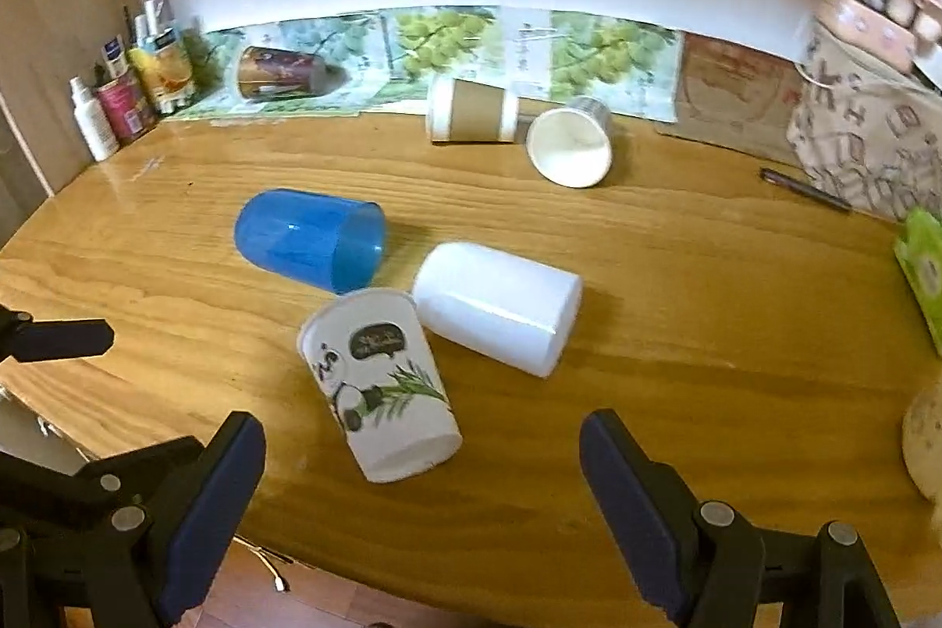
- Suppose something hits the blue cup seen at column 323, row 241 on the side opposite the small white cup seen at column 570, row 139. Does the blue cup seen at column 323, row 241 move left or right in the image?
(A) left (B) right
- B
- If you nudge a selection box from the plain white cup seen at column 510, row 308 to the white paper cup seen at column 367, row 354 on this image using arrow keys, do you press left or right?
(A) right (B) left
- B
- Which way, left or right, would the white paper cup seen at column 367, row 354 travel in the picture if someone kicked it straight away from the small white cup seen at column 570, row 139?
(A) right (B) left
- B
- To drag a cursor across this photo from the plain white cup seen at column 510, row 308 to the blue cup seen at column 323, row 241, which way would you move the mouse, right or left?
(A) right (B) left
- B
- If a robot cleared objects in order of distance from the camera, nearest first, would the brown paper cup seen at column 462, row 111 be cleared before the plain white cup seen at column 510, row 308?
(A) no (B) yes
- A
